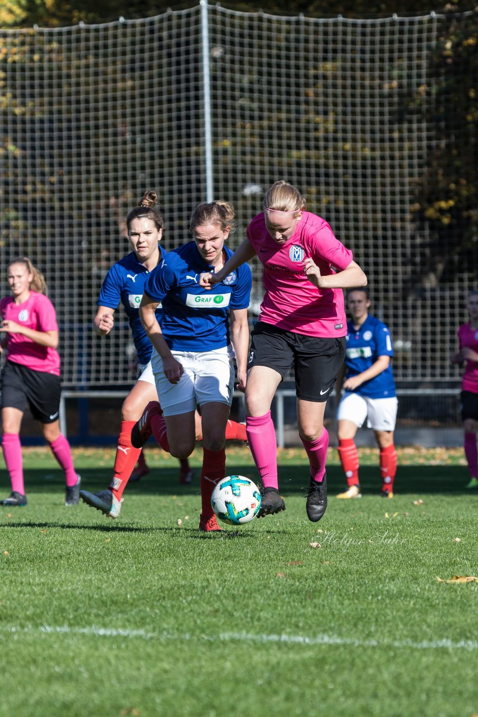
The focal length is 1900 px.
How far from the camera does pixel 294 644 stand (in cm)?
668

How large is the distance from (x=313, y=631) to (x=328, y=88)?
30.3m

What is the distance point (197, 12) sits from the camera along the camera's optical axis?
116 feet

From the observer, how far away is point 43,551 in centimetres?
1093

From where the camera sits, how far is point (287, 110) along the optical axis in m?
37.3

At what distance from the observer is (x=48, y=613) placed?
7.73 metres

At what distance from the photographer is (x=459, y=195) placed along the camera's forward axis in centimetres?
3753

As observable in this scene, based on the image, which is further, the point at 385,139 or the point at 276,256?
the point at 385,139

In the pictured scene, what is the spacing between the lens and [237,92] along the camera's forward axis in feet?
119

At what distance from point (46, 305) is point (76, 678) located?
477 inches

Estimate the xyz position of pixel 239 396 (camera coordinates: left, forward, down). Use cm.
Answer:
(-1, 3675, 74)

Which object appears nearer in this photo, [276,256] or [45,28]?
[276,256]

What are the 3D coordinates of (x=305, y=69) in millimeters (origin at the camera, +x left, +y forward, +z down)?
(-1309, 37406, -5703)

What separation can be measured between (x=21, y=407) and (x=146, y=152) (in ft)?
65.0

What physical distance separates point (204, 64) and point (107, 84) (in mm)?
4717

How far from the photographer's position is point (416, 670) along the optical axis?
6.11 metres

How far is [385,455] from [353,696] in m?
15.1

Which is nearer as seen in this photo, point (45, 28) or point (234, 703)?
point (234, 703)

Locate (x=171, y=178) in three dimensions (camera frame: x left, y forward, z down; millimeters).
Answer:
(1296, 36437, -3447)

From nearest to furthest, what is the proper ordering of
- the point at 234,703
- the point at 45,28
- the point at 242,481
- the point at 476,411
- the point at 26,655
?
the point at 234,703 < the point at 26,655 < the point at 242,481 < the point at 476,411 < the point at 45,28

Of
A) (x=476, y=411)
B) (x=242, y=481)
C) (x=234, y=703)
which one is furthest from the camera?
(x=476, y=411)

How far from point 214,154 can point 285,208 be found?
25.8 m

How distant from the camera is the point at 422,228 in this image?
37594mm
